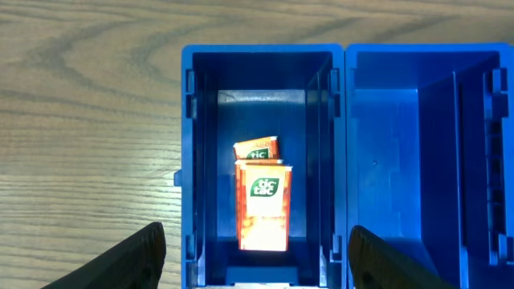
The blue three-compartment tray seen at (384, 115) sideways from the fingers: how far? 106 mm to the right.
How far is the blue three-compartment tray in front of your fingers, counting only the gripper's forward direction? 151 mm.
